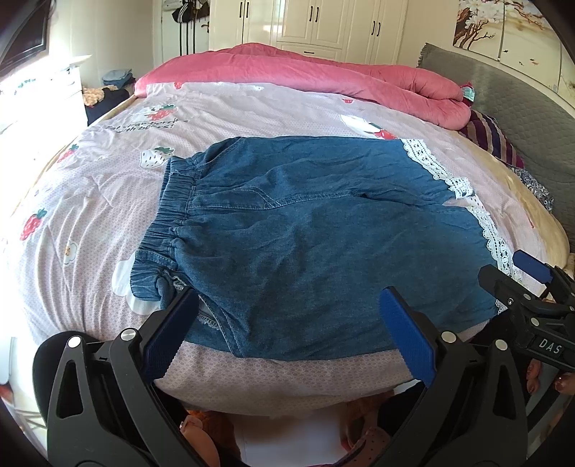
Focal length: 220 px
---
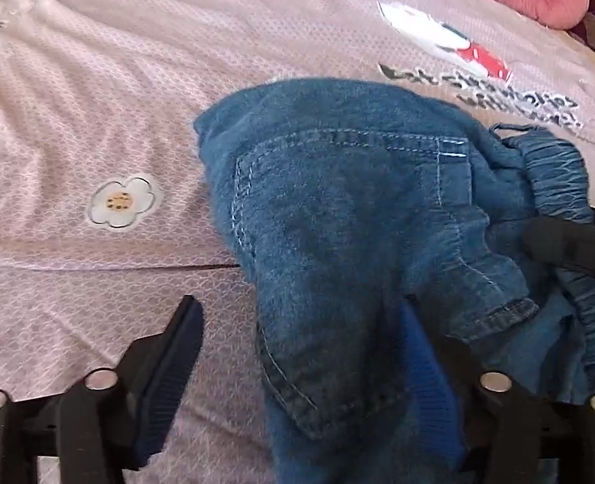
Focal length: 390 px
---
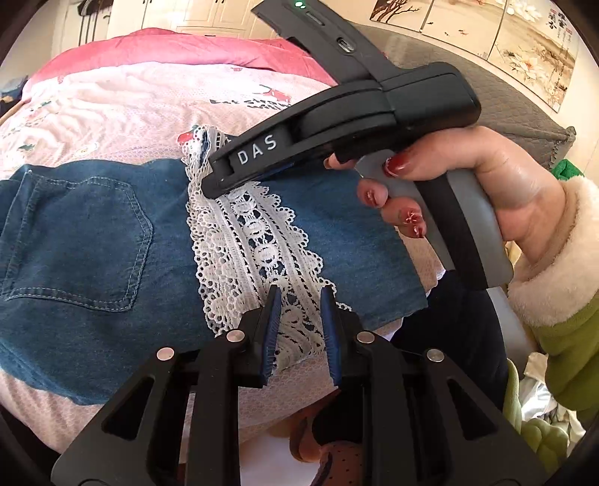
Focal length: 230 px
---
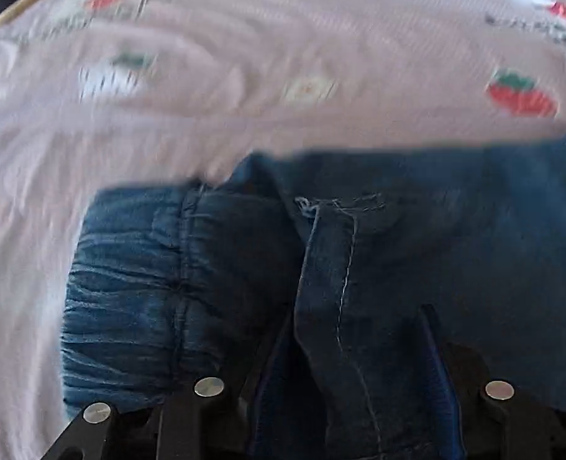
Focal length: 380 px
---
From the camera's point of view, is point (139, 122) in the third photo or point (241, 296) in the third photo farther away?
Point (139, 122) in the third photo.

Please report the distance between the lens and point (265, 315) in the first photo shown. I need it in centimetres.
The camera is 16.0 centimeters from point (265, 315) in the first photo shown.

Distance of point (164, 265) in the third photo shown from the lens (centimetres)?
11.9 centimeters or so.

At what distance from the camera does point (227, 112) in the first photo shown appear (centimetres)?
Approximately 47.2 centimeters.

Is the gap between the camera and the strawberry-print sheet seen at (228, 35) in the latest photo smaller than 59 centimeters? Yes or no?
Yes.

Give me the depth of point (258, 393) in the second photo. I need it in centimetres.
It's 12.9 centimeters away.

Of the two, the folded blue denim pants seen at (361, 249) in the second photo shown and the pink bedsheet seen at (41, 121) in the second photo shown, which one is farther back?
The pink bedsheet is deeper.

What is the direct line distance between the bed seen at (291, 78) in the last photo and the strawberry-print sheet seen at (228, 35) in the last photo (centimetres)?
Close to 8.8 centimeters.

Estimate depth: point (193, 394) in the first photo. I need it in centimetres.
About 14.2 centimeters from the camera.

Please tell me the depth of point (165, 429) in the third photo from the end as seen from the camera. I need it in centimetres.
Roughly 7.9 centimeters from the viewpoint.

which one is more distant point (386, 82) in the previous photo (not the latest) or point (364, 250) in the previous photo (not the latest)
Point (364, 250) in the previous photo (not the latest), it's more distant.

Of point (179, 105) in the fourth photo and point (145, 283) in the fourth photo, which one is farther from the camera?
Point (179, 105) in the fourth photo is more distant.

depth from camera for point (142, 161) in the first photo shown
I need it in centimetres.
30.7 centimeters from the camera.

